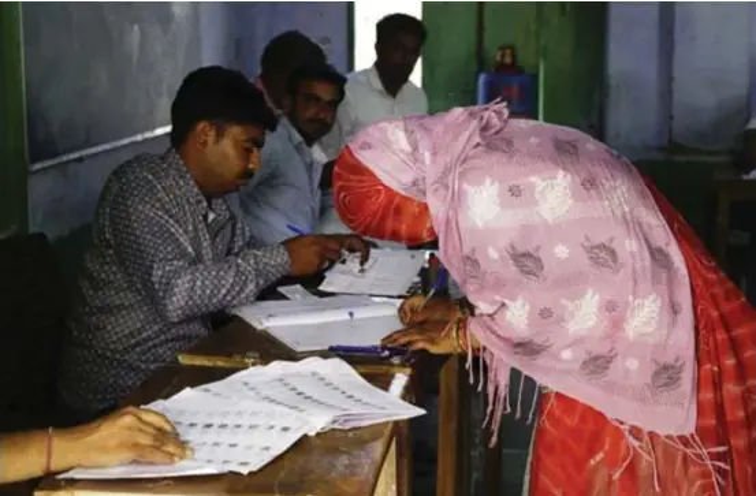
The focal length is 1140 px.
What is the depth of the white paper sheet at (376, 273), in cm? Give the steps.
Edge pixels: (325, 272), (418, 276)
Actual size across the line of sight ≈ 22.0 cm
Size in the image = √((418 - 325)² + (276 - 272)²) = 93 px
Depth = focal length · actual size / size in the image = 1140 · 22.0 / 93 = 269.7 cm
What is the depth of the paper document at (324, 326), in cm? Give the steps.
Edge pixels: (236, 314), (398, 303)
Actual size across the line of sight ≈ 32.1 cm
Size in the image = √((398 - 236)² + (314 - 303)²) = 162 px
Depth = focal length · actual size / size in the image = 1140 · 32.1 / 162 = 225.9 cm
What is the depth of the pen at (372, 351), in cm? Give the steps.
Edge pixels: (328, 348), (407, 353)
Actual size across the line of sight ≈ 14.1 cm
Size in the image = √((407 - 328)² + (353 - 348)²) = 79 px
Depth = focal length · actual size / size in the image = 1140 · 14.1 / 79 = 203.5 cm
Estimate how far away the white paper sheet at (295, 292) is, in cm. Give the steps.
Edge pixels: (276, 287), (318, 297)
Actual size across the line of sight ≈ 9.6 cm
Size in the image = √((318 - 276)² + (297 - 287)²) = 43 px
Depth = focal length · actual size / size in the image = 1140 · 9.6 / 43 = 254.5 cm
